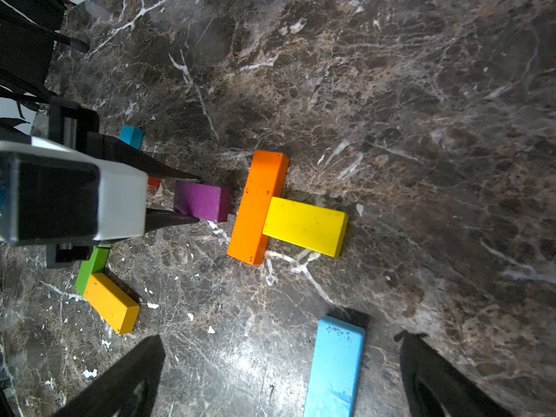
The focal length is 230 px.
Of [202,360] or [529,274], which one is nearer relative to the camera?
[529,274]

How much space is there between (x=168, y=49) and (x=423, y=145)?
34.2cm

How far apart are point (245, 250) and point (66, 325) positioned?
0.329 m

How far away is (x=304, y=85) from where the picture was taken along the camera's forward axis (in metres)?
0.213

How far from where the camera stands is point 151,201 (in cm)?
28.5

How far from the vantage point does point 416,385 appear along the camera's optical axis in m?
0.081

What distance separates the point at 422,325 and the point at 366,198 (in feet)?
0.267

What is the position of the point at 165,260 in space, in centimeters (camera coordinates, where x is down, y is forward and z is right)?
(5.4, 25.5, -12.4)

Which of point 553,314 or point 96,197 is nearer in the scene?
point 96,197

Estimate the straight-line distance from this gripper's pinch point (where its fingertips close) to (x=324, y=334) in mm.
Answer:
70

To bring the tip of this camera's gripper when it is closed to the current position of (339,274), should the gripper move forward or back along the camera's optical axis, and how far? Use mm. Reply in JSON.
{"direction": "forward", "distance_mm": 75}

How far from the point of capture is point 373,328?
0.153 meters

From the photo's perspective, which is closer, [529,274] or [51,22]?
[529,274]

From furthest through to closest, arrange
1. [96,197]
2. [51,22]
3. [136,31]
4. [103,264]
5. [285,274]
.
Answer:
1. [51,22]
2. [136,31]
3. [103,264]
4. [285,274]
5. [96,197]

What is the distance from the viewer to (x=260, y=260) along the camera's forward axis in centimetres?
19.5

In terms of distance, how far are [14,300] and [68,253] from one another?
17.88 inches

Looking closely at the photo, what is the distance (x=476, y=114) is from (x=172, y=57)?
0.342 metres

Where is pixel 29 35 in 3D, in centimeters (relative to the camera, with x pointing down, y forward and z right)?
(-36.7, 53.6, -56.5)

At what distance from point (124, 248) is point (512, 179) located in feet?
1.213

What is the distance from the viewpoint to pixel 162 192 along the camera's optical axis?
278mm

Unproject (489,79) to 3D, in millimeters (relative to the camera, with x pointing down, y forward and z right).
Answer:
(-75, 149, 133)

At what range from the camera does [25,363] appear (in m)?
0.362

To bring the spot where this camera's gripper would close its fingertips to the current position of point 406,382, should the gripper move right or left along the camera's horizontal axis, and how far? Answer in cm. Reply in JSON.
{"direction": "right", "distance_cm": 4.8}

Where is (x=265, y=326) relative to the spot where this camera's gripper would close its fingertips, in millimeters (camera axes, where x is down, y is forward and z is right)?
(37, 94, -10)

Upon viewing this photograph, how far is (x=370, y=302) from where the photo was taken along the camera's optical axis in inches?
6.16

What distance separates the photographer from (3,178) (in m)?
0.080

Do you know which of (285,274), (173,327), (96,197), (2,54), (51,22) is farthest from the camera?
(51,22)
